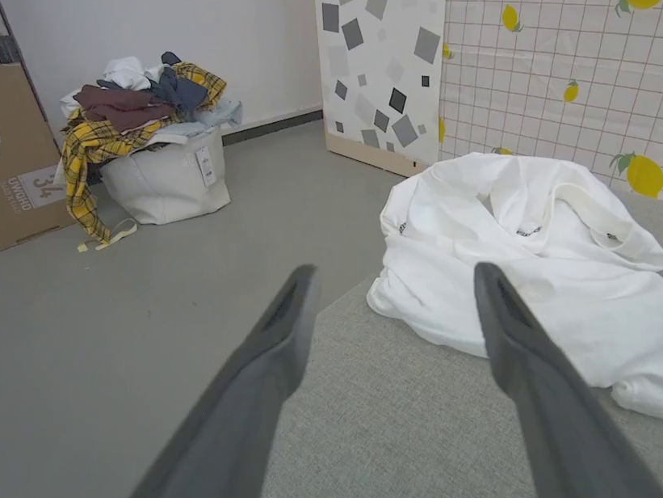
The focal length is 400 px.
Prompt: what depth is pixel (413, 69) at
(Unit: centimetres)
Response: 118.7 cm.

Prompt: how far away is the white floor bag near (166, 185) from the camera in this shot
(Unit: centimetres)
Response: 120.6 cm.

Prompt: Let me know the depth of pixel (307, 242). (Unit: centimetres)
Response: 113.1 cm.

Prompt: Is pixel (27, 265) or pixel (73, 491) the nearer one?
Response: Pixel (73, 491).

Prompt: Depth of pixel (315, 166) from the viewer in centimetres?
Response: 159.7 cm.

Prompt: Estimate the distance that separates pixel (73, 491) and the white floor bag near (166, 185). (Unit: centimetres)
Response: 81.1 cm.

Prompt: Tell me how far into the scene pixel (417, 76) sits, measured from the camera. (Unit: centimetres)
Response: 118.8 cm.

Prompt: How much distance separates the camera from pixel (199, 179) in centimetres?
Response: 123.0 cm.

